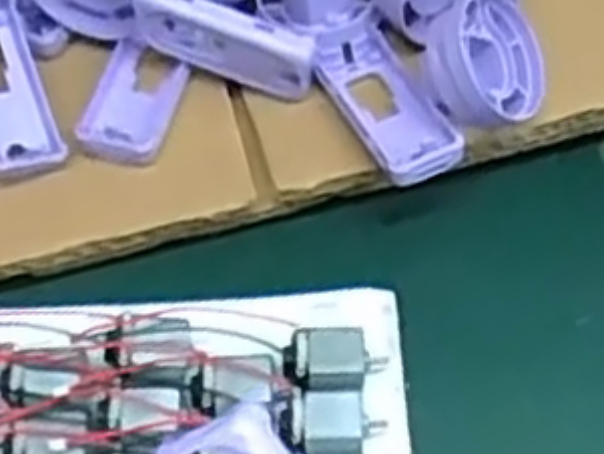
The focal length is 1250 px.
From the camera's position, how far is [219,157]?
1.293 ft

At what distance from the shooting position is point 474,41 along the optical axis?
0.381 metres

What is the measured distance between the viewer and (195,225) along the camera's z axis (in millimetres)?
382

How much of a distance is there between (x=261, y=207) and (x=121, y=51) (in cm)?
7.1

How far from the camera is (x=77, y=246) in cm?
37.9

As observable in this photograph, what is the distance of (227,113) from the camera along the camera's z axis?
40.1cm

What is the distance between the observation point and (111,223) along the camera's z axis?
0.381m

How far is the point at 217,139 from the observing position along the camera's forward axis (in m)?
0.398

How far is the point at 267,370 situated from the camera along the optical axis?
35.4 cm

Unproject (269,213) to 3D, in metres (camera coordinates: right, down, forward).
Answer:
(-0.009, -0.004, 0.386)

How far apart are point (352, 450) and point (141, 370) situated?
64 millimetres

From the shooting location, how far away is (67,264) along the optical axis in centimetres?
38.0

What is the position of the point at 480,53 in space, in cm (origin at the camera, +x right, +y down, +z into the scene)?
(5.5, -5.3, 38.2)

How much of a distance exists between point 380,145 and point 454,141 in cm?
2.2

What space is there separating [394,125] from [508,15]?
0.048 m

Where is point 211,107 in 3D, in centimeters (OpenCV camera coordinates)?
(-2.8, -3.8, 40.2)
